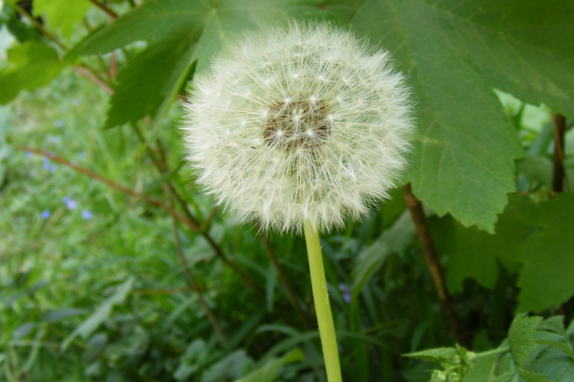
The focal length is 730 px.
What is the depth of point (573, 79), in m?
0.187
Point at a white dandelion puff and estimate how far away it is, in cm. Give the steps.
Location: (299, 128)
Opposite edges: (186, 143), (409, 112)
Apparent size = √((409 - 186)² + (143 - 112)²) = 225 px
Real size ≈ 4.9 cm
Distance = focal length · real size / apparent size = 730 · 4.9 / 225 = 15.9 cm
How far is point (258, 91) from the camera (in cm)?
16.0
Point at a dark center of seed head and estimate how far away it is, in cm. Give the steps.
Location: (297, 123)
Opposite edges: (263, 130), (328, 117)
Apparent size = √((328 - 263)² + (130 - 117)²) = 66 px
Real size ≈ 1.4 cm
Distance = focal length · real size / apparent size = 730 · 1.4 / 66 = 15.5 cm
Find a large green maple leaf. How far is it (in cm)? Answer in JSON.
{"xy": [190, 34], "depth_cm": 19.2}
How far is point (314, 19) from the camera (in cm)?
17.7
